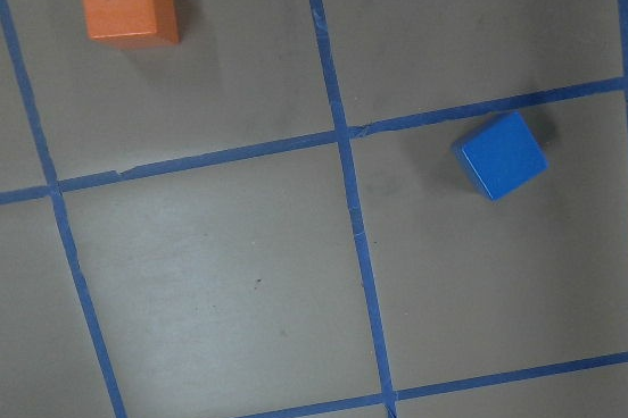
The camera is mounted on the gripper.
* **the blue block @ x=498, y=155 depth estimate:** 15.4 inches
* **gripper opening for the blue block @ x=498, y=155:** 2.1 inches
